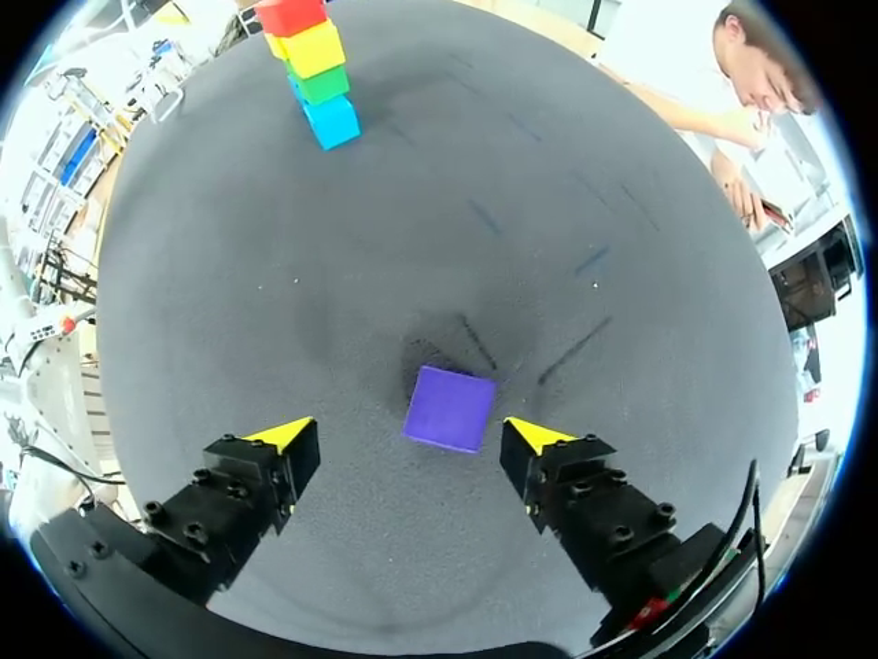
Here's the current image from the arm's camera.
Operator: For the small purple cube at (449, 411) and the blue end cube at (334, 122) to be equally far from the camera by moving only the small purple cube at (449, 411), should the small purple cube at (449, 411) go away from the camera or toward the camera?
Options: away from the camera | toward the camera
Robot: away from the camera
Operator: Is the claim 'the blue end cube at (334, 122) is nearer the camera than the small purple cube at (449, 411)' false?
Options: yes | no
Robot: yes
